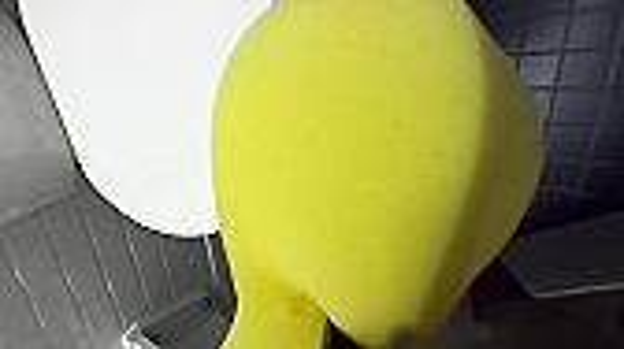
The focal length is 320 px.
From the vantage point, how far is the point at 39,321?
2.521ft

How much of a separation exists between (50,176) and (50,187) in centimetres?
2.4

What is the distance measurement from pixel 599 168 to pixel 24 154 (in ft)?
2.998

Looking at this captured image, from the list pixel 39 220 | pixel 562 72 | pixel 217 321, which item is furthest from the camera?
pixel 217 321

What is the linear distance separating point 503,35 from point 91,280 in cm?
104.3

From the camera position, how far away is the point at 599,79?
43.6 cm

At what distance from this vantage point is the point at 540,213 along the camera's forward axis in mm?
533

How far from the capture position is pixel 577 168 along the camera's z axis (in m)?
0.484

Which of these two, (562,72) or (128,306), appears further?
(128,306)

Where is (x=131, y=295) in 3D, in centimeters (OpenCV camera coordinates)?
(-49.4, 34.0, 93.1)

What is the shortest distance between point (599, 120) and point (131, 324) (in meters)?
1.165

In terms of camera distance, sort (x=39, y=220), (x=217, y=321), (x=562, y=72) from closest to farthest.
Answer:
(x=562, y=72) < (x=39, y=220) < (x=217, y=321)

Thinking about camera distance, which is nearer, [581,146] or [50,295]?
[581,146]

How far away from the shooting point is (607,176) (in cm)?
46.7

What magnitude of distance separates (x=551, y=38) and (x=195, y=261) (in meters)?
1.031

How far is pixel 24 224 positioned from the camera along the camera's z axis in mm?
713

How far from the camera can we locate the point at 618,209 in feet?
1.554

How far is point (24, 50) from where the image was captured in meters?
0.536

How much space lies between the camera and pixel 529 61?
18.75 inches

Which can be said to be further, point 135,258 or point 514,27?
point 135,258

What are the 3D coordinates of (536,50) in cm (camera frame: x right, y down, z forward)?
(33.9, -18.5, 46.7)

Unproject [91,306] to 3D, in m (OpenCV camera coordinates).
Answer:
(-0.561, 0.341, 0.852)

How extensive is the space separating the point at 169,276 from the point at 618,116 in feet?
3.579
